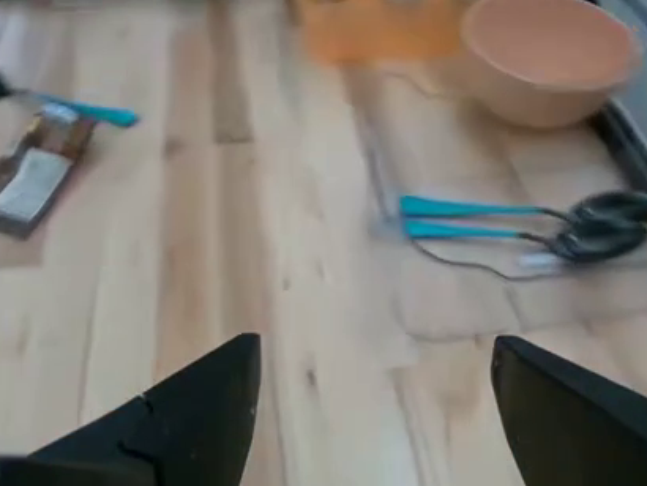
How far is the barcode seen at <19, 202> from where the fingertips are?
410 mm, roughly.
